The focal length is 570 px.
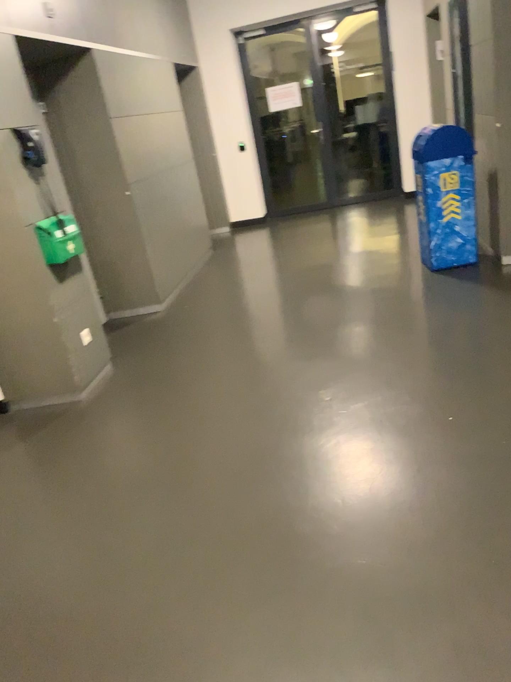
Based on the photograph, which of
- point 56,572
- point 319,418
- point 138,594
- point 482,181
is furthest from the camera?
point 482,181

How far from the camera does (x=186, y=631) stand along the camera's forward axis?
5.70ft

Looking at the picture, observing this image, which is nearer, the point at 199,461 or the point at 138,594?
the point at 138,594

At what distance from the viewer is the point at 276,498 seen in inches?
88.7

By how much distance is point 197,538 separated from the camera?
2.13 m

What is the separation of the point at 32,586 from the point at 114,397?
4.96 feet

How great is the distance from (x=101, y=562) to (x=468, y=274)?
3333mm

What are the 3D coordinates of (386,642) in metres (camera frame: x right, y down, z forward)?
(0.36, 0.85, 1.57)

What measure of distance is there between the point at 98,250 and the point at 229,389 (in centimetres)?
209

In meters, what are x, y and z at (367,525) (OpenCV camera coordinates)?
(0.40, 0.68, 2.01)

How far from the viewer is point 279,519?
2.13 metres

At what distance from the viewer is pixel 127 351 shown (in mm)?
4188

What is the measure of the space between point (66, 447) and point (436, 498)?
1894mm

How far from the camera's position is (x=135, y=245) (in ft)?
15.6

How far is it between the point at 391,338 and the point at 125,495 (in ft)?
6.01

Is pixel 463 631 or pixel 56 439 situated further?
pixel 56 439

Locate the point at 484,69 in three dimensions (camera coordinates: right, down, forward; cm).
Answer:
(154, -177, 382)

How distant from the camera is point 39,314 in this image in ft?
10.8

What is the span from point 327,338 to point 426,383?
0.90 metres

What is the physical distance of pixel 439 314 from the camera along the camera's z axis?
3652 millimetres

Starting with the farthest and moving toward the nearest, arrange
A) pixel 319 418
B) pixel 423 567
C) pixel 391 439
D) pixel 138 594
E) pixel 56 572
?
1. pixel 319 418
2. pixel 391 439
3. pixel 56 572
4. pixel 138 594
5. pixel 423 567

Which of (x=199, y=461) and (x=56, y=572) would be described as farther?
(x=199, y=461)

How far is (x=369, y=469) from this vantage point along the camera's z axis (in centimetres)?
231
